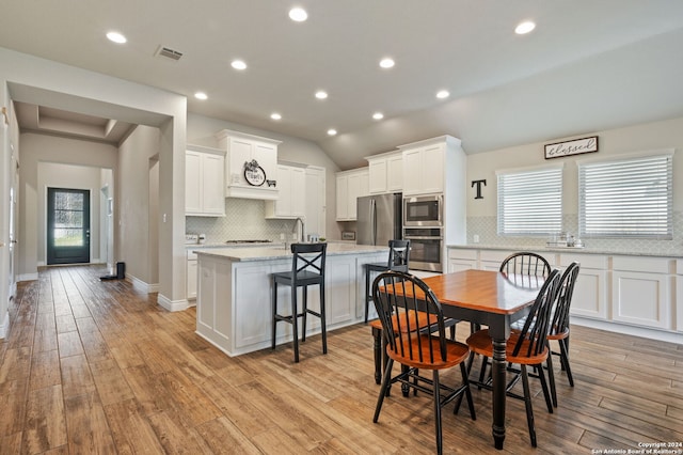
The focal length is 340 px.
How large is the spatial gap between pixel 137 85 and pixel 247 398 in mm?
4110

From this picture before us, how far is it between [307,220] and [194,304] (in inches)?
110

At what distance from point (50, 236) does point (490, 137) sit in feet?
38.6

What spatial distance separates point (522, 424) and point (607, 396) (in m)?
0.83

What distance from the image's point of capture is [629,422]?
2.03 m

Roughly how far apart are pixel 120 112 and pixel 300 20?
2.93 m

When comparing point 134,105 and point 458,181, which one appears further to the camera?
point 458,181

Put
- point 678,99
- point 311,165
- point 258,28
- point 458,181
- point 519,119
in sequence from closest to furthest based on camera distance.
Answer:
point 258,28, point 678,99, point 519,119, point 458,181, point 311,165

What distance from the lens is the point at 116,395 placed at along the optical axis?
7.70 feet

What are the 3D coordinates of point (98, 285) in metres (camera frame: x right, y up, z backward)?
(-4.79, -1.15, -6.64)

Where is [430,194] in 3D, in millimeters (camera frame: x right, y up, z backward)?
(1428, 522, -5395)

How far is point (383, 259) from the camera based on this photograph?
434 centimetres

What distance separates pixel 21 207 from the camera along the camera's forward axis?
23.7 feet

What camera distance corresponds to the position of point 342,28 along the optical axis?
3.07 meters

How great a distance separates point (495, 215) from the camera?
5348 millimetres

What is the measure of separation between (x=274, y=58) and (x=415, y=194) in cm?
306

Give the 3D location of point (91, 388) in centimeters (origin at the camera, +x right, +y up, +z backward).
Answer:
(-183, -117, -246)

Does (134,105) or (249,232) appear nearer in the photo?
(134,105)

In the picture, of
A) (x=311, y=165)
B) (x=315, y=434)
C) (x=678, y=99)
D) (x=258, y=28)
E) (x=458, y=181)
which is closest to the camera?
(x=315, y=434)

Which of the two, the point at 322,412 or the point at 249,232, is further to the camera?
the point at 249,232

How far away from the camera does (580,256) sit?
4.00 metres

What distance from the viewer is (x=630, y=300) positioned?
12.0ft

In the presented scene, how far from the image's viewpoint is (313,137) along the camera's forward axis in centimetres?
693
